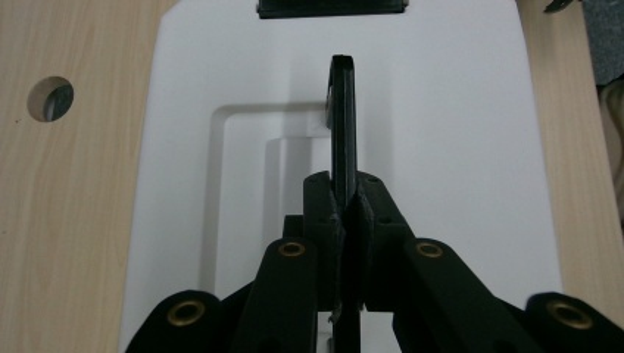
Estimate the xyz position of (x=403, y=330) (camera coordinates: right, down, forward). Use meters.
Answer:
(0.021, 0.035, 0.073)

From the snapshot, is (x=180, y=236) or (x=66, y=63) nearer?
(x=180, y=236)

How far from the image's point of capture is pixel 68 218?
292mm

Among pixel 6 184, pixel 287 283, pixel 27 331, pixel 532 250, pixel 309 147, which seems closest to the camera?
pixel 287 283

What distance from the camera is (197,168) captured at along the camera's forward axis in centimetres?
15.8

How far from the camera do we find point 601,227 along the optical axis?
25.5 cm

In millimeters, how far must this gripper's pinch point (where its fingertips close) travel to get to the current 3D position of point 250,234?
58

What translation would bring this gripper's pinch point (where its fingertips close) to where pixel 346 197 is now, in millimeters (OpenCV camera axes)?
(1, -1, -19)

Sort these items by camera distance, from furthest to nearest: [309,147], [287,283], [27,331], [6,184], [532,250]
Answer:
[6,184] > [27,331] > [309,147] > [532,250] > [287,283]

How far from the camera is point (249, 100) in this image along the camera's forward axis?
0.536 ft

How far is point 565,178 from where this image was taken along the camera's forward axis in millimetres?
265

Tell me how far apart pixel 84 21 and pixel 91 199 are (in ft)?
0.63

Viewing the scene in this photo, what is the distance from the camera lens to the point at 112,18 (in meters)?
0.33

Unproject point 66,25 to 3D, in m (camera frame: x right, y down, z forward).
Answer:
(-0.258, -0.159, 0.333)

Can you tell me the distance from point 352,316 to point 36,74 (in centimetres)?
40.5

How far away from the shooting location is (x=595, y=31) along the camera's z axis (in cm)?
95.5

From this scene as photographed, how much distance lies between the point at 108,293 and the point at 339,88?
284 mm

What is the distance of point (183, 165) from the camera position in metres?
0.16

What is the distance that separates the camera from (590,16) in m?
0.96

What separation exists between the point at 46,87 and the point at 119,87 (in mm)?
85

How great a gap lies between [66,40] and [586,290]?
1.736 feet

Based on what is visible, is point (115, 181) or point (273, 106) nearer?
point (273, 106)

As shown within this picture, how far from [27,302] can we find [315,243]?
33.8cm

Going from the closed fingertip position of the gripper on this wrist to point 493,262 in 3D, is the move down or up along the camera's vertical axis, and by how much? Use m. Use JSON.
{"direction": "down", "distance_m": 0.028}

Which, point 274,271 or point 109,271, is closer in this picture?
point 274,271

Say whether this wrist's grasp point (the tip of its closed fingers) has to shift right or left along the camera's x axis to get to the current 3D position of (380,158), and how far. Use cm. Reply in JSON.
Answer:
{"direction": "right", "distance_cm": 2.3}

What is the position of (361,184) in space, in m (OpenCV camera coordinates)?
(0.015, 0.002, 0.098)
